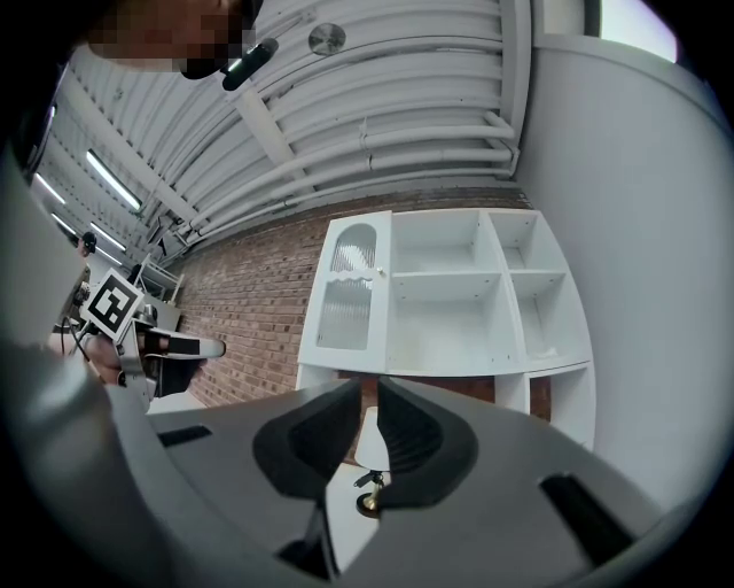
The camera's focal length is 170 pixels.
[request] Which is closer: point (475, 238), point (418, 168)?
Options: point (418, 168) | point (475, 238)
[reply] point (475, 238)
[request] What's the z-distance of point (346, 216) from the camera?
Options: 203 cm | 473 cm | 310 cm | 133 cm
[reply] 133 cm
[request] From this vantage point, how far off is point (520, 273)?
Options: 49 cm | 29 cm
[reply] 49 cm
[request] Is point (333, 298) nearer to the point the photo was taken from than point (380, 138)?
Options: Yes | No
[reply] Yes
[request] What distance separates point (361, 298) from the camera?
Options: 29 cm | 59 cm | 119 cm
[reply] 59 cm
